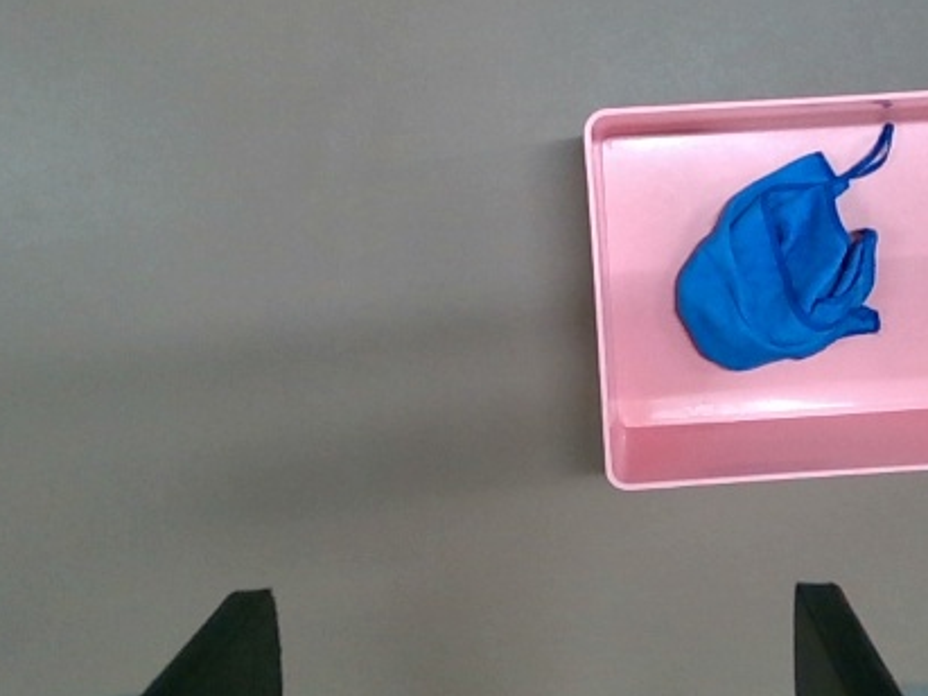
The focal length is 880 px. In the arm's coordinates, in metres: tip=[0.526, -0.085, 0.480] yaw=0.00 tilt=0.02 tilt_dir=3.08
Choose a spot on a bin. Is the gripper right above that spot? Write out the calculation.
Bin: at (836, 466)
Going straight down, the gripper lands at: (587, 290)
Gap right in the picture ≈ 0.164 m
Gap up in the picture ≈ -0.109 m
Picture right, in the arm's axes = (cos(yaw), sin(yaw)) = (cos(0.00), sin(0.00)) = (1.000, 0.000)
Picture up, in the arm's axes = (-sin(yaw), cos(yaw)) = (0.000, 1.000)
Move = gap right * picture right + gap up * picture up = 0.164 * (1.000, 0.000) + (-0.109) * (0.000, 1.000) = (0.164, -0.109) m
Target = tip + move = (0.526, -0.085) + (0.164, -0.109) = (0.690, -0.194) m
Length of the move = sqrt(0.164^2 + (-0.109)^2) = 0.197 m
Lined up (within 0.02 m)? 0.197 >= 0.02, so no
